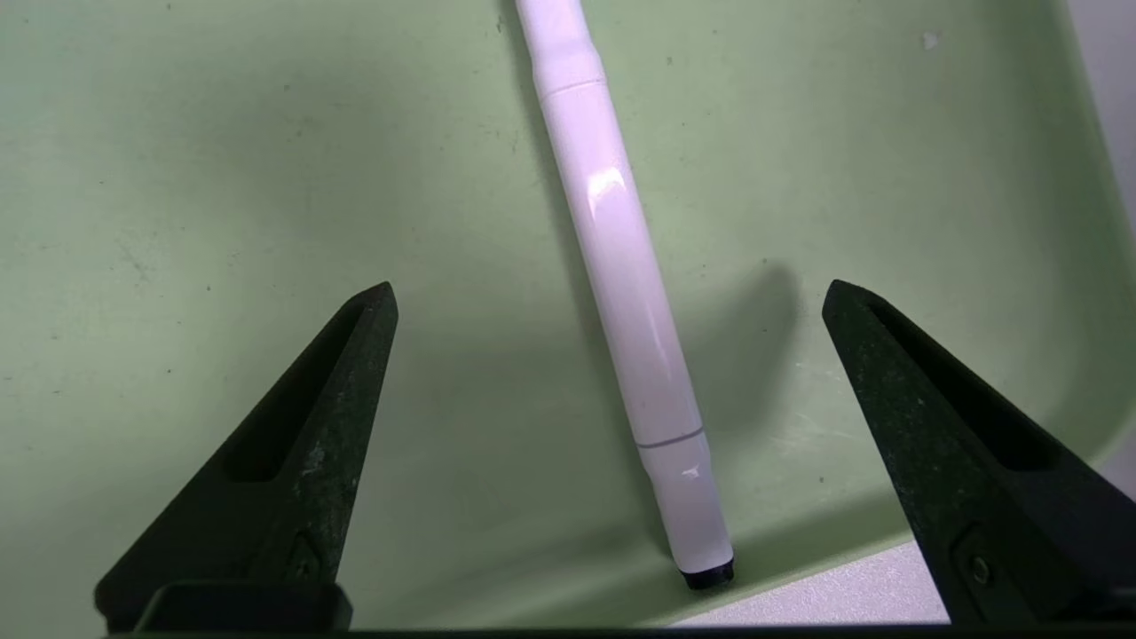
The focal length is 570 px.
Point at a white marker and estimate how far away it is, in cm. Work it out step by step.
Pixel: (622, 267)
Edge pixels: (595, 299), (661, 280)
Apparent size = √((661 − 595)² + (299 − 280)²) = 69 px
True size ≈ 1.6 cm
Distance from the camera = focal length × true size ÷ apparent size = 570 × 1.6 ÷ 69 = 13.2 cm
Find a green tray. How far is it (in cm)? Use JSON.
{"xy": [222, 177], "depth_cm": 14.2}
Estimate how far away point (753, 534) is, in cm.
14.5
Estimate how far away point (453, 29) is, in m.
0.139
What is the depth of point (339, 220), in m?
0.143
